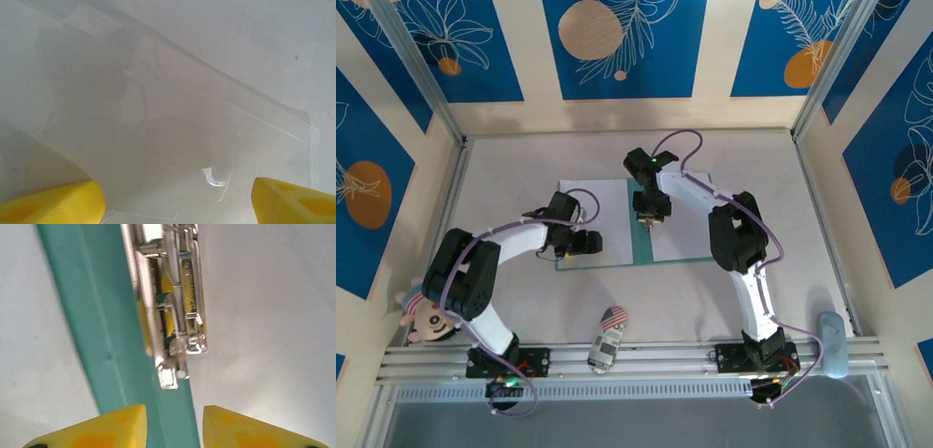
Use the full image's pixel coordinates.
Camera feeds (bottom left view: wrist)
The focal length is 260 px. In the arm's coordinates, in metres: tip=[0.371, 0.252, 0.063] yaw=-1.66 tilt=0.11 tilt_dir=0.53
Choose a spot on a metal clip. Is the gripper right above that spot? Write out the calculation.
Metal clip: at (166, 283)
Where the gripper would land: (180, 361)
Gap right in the picture ≈ -0.006 m
Gap up in the picture ≈ 0.039 m
Picture right, in the arm's axes = (cos(yaw), sin(yaw)) = (cos(-1.66), sin(-1.66)) = (-0.089, -0.996)
Picture up, in the arm's axes = (-sin(yaw), cos(yaw)) = (0.996, -0.089)
Move = gap right · picture right + gap up · picture up = -0.006 · (-0.089, -0.996) + 0.039 · (0.996, -0.089) = (0.039, 0.003) m
New position = tip + move = (0.371, 0.252) + (0.039, 0.003) = (0.410, 0.255) m
Distance to move = √(0.039² + 0.003²) = 0.039 m
Lined up (within 0.02 m)? 0.039 ≥ 0.02, so no
